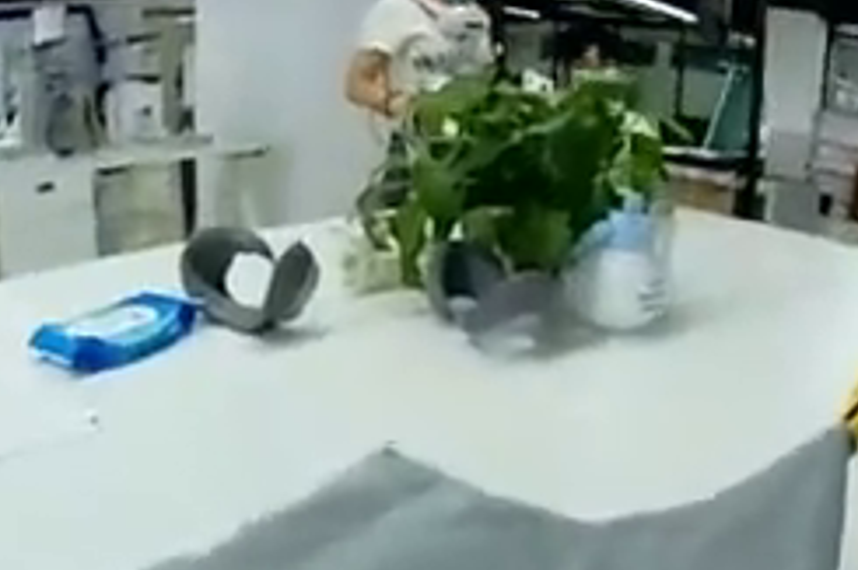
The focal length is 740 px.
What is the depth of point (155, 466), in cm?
51.7
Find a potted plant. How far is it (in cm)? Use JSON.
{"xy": [502, 176], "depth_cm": 80.7}
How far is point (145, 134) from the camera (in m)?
3.315
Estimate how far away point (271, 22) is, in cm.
313.6
